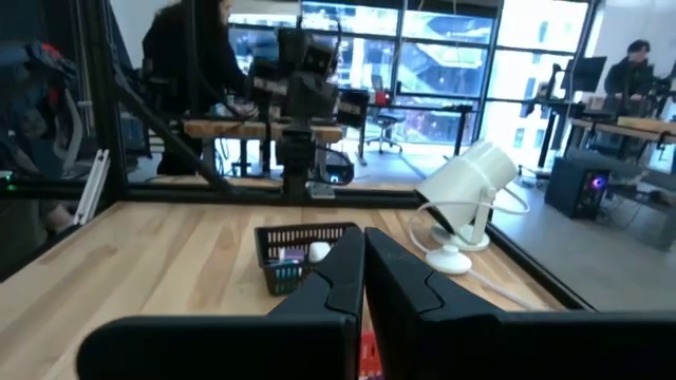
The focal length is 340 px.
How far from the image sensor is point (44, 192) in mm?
687

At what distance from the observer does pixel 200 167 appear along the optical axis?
2.292 ft

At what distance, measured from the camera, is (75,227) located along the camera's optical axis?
0.575 metres

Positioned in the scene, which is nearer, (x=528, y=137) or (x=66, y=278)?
(x=66, y=278)

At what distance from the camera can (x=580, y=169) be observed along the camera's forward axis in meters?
2.979

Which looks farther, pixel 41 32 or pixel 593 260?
pixel 41 32

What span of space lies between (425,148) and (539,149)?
50.08 inches

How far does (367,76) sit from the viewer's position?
423.3 cm

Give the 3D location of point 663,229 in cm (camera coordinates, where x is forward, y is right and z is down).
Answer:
(267.6, 257.7, 33.2)

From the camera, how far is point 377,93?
3.840 metres

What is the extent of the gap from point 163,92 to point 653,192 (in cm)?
370.6

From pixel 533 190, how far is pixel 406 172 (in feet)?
4.747

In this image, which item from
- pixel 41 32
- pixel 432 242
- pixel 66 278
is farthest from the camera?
pixel 41 32

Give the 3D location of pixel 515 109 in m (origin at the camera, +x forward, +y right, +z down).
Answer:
(4.219, 2.220, -0.966)

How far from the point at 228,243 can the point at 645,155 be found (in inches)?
149.07

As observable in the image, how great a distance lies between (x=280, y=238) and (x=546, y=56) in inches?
189.73

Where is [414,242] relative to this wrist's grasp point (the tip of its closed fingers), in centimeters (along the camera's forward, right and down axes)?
(48.2, 12.4, 7.6)

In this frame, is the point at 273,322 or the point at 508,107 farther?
the point at 508,107

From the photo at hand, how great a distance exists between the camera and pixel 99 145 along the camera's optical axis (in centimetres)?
66.2

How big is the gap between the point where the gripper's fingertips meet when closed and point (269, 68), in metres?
0.428

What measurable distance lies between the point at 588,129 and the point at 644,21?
1490mm

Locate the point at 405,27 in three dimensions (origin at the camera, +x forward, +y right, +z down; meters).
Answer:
(4.087, 0.823, -1.904)

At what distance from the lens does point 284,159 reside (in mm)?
700

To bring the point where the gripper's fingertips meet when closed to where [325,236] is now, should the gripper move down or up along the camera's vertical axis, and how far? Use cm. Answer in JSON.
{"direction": "down", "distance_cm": 5.8}

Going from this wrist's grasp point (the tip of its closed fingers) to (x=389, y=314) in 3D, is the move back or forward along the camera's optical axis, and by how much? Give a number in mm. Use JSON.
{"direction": "back", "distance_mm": 31}

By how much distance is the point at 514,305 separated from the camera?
0.452m

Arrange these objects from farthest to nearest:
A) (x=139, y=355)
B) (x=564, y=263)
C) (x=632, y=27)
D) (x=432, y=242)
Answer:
(x=632, y=27) > (x=564, y=263) > (x=432, y=242) > (x=139, y=355)
